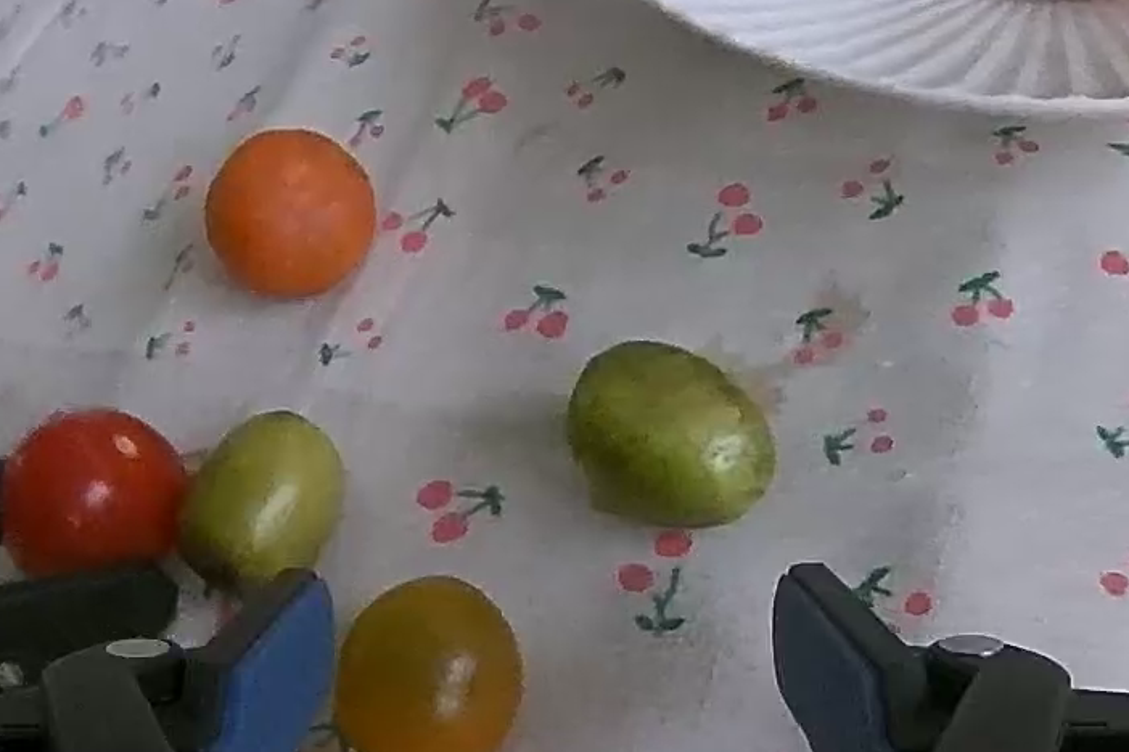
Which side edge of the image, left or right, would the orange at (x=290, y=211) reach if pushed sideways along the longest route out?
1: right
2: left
1

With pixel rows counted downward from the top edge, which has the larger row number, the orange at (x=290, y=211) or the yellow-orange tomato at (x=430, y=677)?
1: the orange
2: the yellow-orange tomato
2

